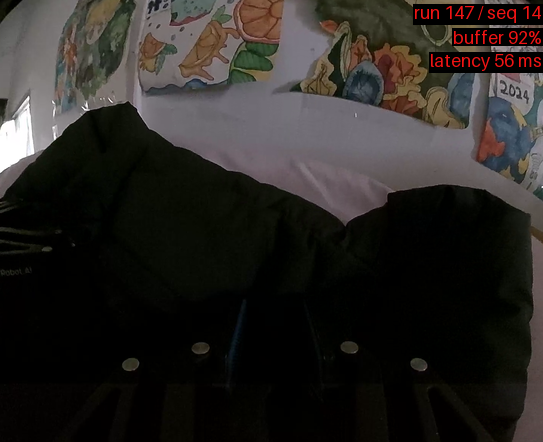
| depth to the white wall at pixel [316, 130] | 11 in |
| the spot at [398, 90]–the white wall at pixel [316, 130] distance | 5 in |
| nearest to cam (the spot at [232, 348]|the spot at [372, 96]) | the spot at [232, 348] |
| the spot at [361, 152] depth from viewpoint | 11 in |
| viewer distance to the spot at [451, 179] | 9 in |
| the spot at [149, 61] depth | 12 in |
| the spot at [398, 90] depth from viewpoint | 9 in |
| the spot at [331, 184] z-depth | 9 in |
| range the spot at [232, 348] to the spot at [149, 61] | 17 in |
